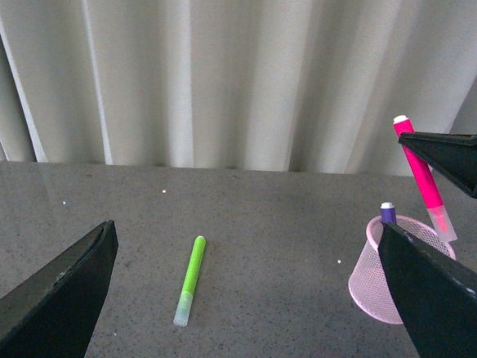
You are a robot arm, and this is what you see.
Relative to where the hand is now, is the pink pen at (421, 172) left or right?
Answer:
That's right.
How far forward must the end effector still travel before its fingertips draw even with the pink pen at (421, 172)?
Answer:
16.5 cm in the pointing direction.
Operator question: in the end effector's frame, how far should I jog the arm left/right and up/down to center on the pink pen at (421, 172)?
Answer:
You'd move 17.2 cm to the right and 7.6 cm down.
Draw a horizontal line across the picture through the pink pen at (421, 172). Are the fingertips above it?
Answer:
No.
